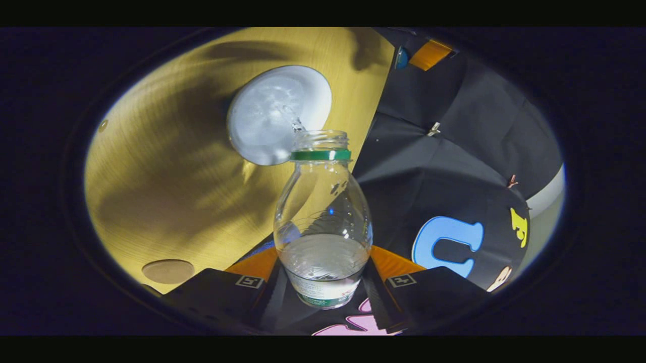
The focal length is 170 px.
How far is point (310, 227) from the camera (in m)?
0.088
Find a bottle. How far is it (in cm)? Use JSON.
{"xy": [321, 221], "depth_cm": 8.7}
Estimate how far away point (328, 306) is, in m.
0.109
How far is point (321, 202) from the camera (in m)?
0.086
